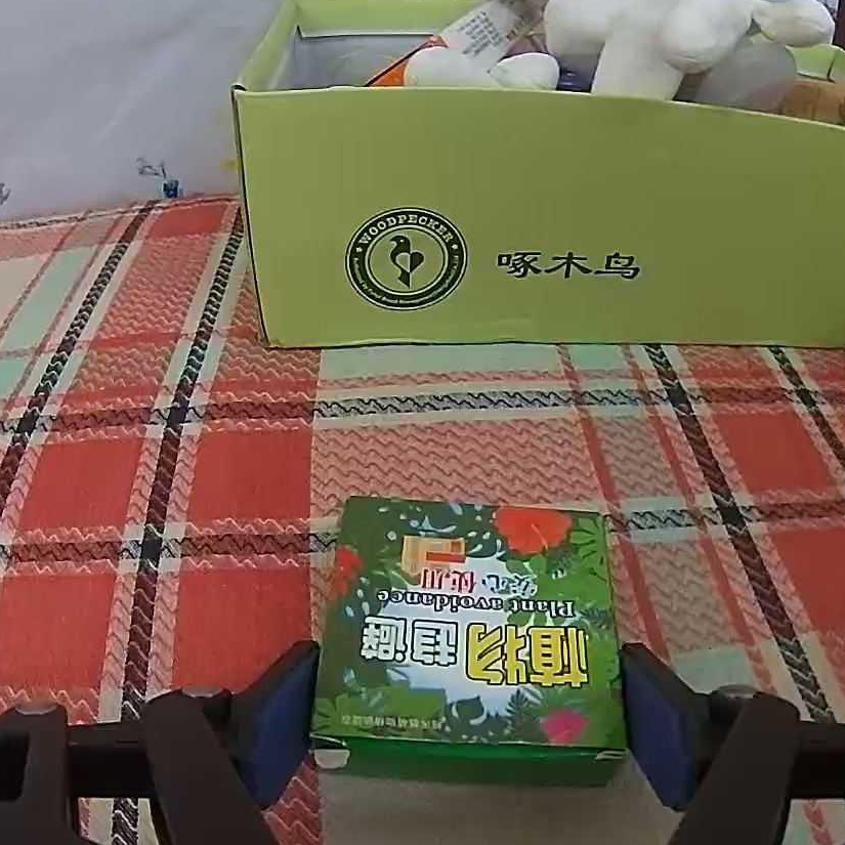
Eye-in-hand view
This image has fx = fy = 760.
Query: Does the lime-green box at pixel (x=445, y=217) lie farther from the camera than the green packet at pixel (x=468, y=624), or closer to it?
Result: farther
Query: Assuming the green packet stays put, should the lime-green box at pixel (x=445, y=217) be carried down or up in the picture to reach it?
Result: down
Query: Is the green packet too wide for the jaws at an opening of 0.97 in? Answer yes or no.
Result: yes
